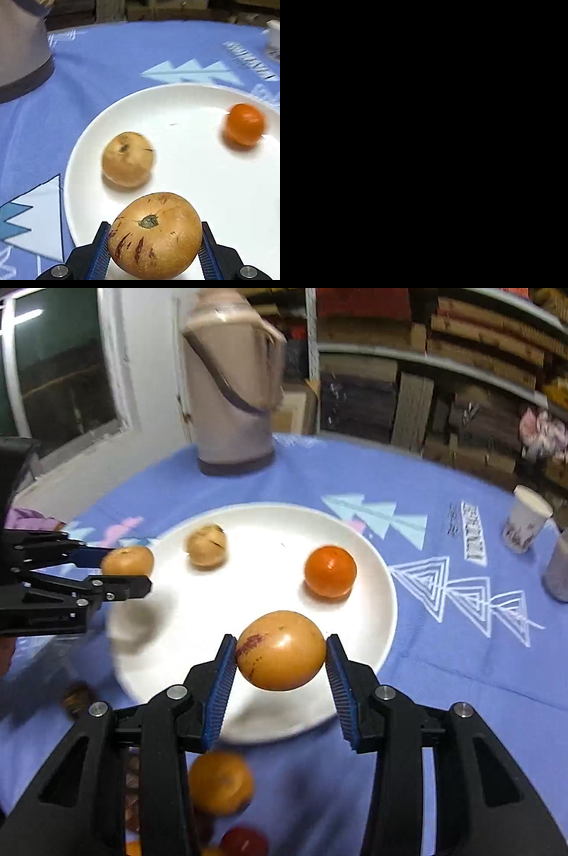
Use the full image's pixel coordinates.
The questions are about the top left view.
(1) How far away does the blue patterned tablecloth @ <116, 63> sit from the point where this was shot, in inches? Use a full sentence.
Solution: The blue patterned tablecloth @ <116, 63> appears at a camera distance of 14 in.
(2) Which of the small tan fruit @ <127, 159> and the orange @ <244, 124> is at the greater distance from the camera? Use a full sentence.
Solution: Between the orange @ <244, 124> and the small tan fruit @ <127, 159>, the one that lies farther from the camera is the orange.
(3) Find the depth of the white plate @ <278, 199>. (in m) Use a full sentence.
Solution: The estimated depth of the white plate @ <278, 199> from the camera is 0.21 m.
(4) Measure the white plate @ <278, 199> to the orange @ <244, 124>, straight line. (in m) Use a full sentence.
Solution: Taking depth into account, the white plate @ <278, 199> and the orange @ <244, 124> are 0.08 m apart.
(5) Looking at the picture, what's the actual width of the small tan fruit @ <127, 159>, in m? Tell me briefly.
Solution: In reality, the small tan fruit @ <127, 159> is 0.04 m wide.
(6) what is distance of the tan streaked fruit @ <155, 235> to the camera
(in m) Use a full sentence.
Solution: Looking through the camera, the tan streaked fruit @ <155, 235> is about 0.10 m away.
